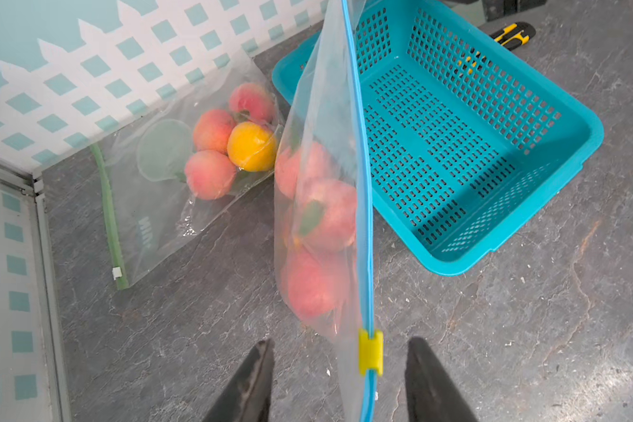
1. Would shoving the teal basket located at x=482, y=138 leftward bring it closer to the middle of the picture?
yes
2. If the hand sits mid-frame, which side of it, right or left, has less room to spare because of the teal basket located at x=482, y=138?
right
